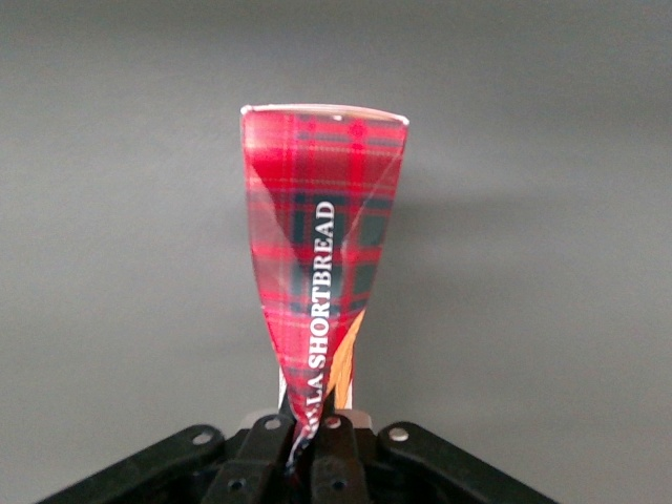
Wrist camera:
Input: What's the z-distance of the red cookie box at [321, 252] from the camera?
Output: Maybe 4.1 inches.
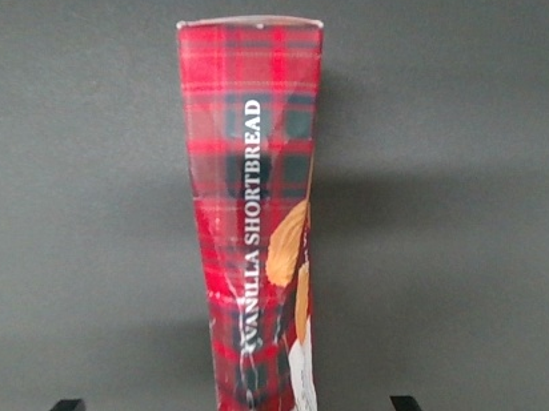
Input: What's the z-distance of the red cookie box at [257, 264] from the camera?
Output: Maybe 6.1 inches.
